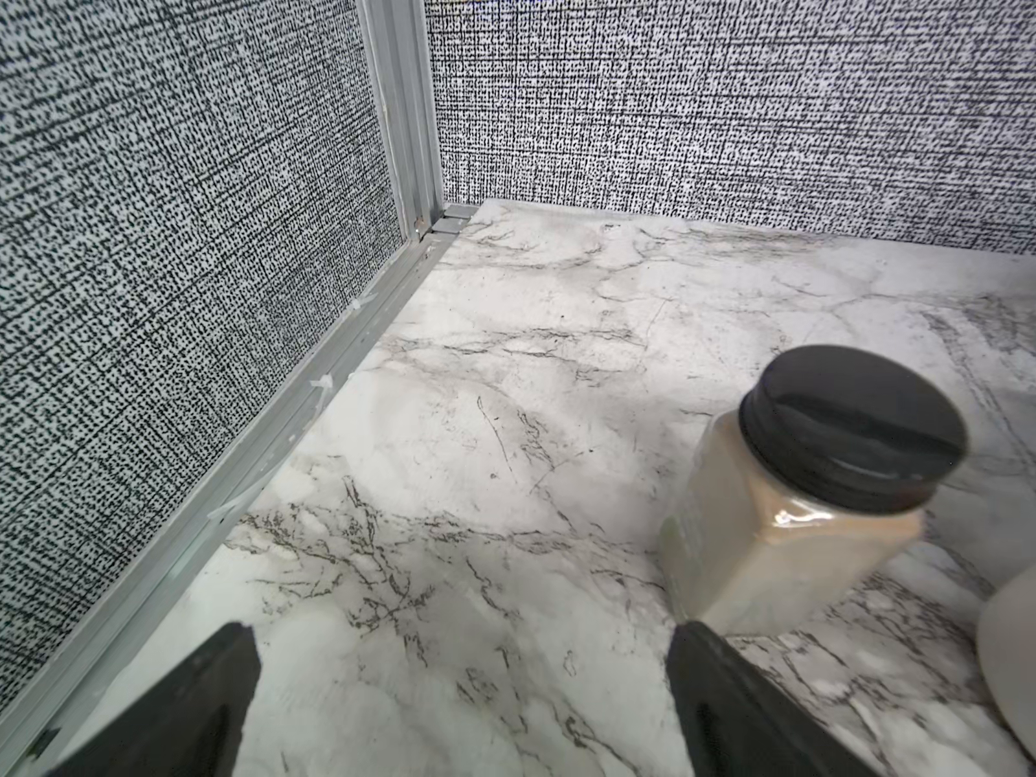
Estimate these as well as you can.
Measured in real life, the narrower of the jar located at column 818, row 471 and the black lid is the black lid.
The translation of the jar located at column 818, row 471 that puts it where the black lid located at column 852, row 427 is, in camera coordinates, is 9 mm right, 9 mm up and 2 mm forward.
